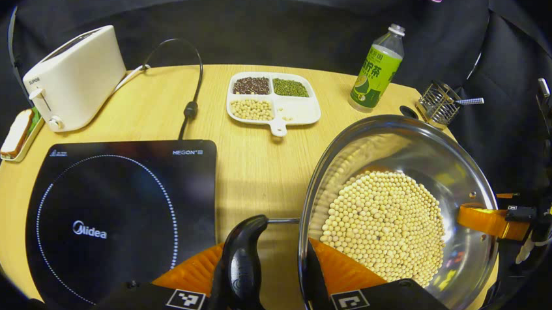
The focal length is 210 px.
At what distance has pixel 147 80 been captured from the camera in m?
0.36

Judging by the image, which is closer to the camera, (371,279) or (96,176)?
(371,279)

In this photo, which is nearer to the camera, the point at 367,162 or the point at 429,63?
the point at 367,162

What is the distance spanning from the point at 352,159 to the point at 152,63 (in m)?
0.55

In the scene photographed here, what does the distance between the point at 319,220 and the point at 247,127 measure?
0.20 meters

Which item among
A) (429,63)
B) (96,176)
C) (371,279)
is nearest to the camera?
(371,279)

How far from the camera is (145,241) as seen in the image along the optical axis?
0.459ft

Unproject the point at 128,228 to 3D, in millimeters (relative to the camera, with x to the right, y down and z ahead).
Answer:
(-134, 75, 142)

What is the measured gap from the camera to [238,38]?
0.43 metres

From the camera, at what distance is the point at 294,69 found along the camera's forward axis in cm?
45.1

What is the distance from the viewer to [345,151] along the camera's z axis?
6.70 inches

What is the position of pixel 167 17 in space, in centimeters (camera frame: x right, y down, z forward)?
(-25.6, -36.8, 33.7)

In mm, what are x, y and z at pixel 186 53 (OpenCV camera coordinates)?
(-226, -290, 432)

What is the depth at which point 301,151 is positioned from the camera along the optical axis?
0.969 feet

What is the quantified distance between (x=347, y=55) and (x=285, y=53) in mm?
184

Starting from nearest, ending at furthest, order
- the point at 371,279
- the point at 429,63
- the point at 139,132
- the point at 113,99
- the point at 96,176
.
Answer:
the point at 371,279, the point at 96,176, the point at 139,132, the point at 113,99, the point at 429,63

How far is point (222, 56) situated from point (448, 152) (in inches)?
20.84

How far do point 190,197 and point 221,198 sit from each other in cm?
5.8

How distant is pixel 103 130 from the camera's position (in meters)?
0.26

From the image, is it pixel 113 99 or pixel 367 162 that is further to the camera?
pixel 113 99

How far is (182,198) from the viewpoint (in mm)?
175

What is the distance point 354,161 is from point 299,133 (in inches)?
5.39

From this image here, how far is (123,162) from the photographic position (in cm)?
18.5
